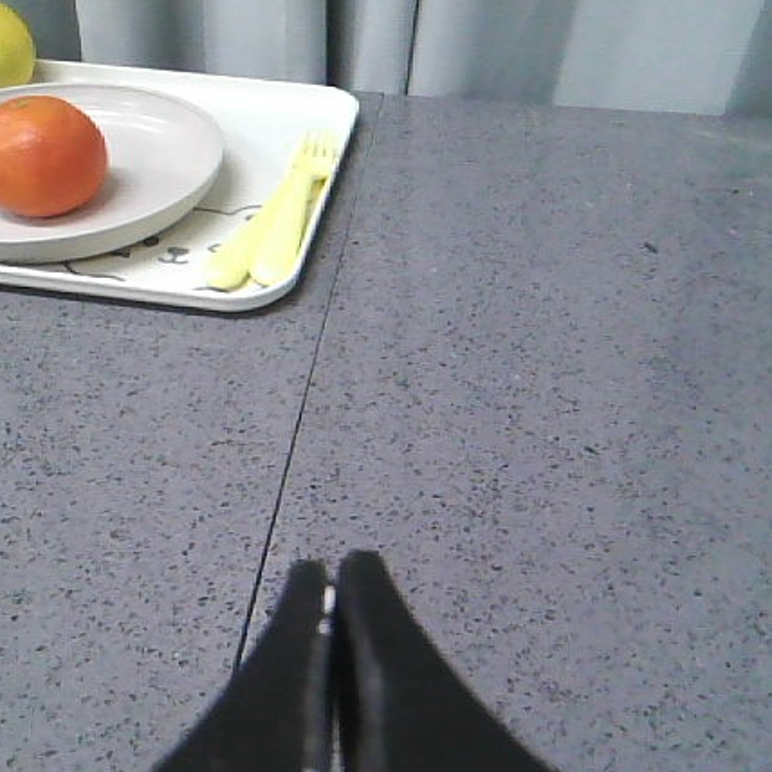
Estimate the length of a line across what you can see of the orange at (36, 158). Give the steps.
Actual size ≈ 6.3 cm
Edge pixels: (36, 96), (36, 217)
Size in pixels = 217 - 96 = 121 px
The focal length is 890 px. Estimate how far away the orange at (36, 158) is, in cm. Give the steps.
Depth = focal length × actual size / size in pixels = 890 × 6.3 / 121 = 46.3 cm
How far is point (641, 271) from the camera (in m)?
0.481
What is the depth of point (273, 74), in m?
0.670
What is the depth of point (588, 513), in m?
0.345
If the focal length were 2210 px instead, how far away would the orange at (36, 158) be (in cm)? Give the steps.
Depth = focal length × actual size / size in pixels = 2210 × 6.3 / 121 = 115.1 cm
